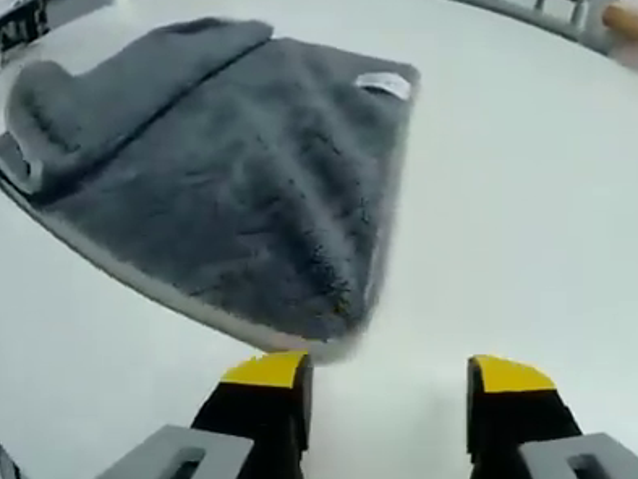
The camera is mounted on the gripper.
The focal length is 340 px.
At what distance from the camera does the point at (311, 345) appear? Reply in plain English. 13.9 centimetres.
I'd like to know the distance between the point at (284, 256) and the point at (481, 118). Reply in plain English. My estimate is 22.4 centimetres.
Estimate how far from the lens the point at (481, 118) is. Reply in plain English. It's about 26.8 centimetres away.
